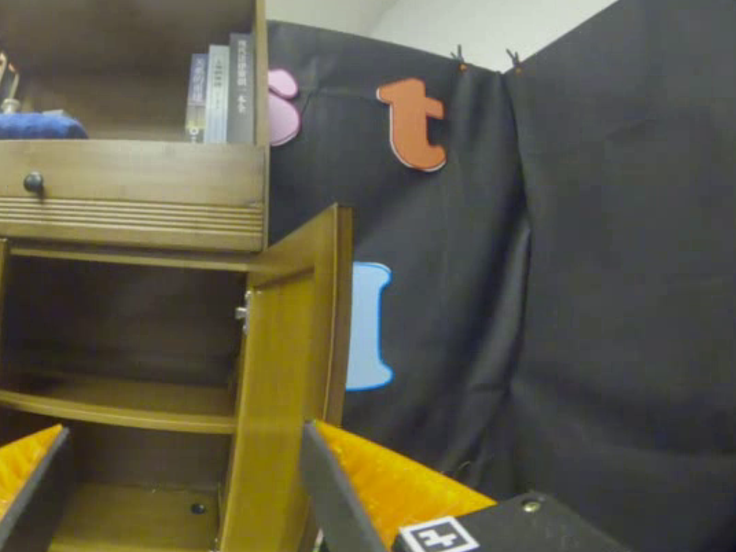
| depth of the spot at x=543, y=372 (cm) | 98.9 |
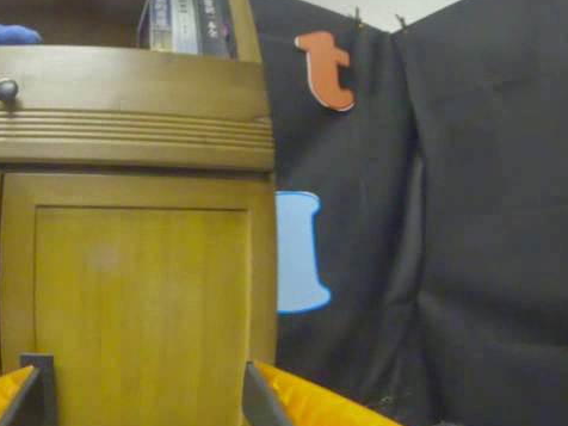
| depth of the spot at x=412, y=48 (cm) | 118.8 |
